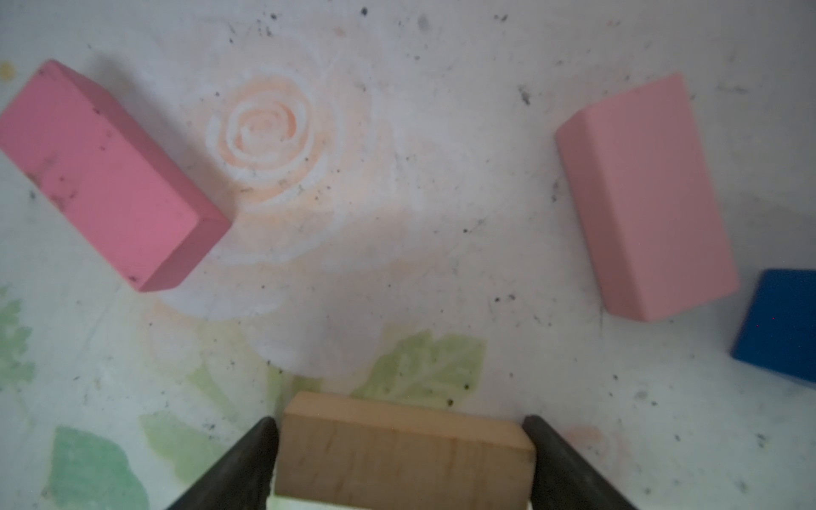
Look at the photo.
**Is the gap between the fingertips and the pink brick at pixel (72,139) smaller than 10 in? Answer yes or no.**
yes

